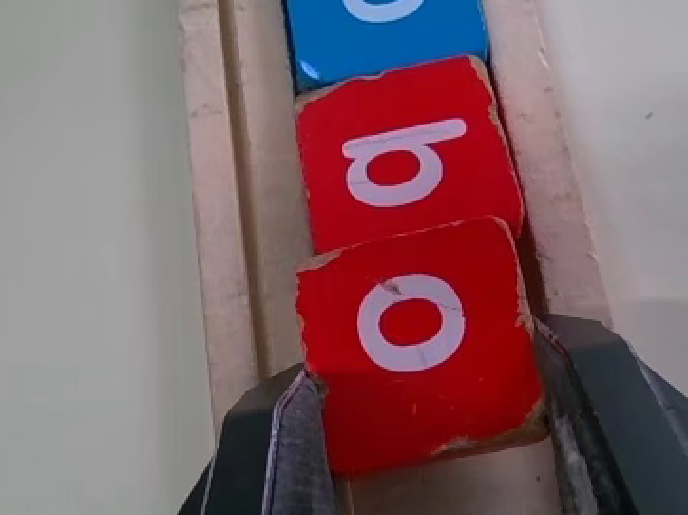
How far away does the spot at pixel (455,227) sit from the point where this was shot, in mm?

99 mm.

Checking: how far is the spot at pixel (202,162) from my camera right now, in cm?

Roughly 12.5 cm.

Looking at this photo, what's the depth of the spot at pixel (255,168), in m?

It's roughly 0.125 m from the lens.

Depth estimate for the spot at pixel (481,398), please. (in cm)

Estimated at 9.0 cm.

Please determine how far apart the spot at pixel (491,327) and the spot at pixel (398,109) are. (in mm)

I get 39 mm.

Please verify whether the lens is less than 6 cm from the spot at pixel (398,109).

no

